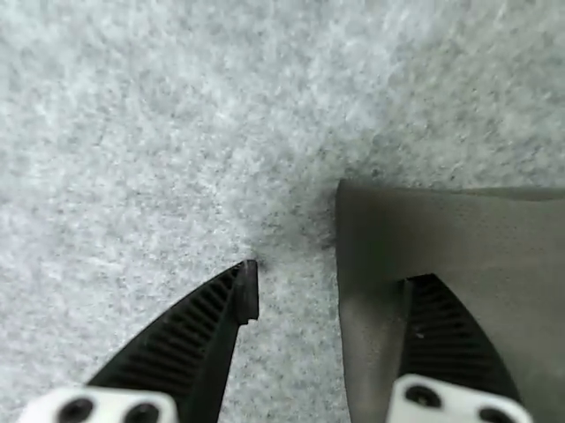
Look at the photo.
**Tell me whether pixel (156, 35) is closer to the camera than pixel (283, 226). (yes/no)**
yes

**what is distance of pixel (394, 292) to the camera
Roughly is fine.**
Measured from the camera, pixel (394, 292) is 12 cm away.

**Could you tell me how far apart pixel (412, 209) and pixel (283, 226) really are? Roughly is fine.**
In the real scene, pixel (412, 209) and pixel (283, 226) are separated by 4 cm, point to point.

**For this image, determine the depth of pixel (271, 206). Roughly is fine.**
The photo places pixel (271, 206) at a depth of 12 cm.

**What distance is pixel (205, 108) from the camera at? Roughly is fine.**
Measured from the camera, pixel (205, 108) is 11 cm away.

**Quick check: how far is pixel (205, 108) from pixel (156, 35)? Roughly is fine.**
The direct distance between pixel (205, 108) and pixel (156, 35) works out to 2 cm.

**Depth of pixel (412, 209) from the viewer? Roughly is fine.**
Looking through the camera, pixel (412, 209) is about 11 cm away.

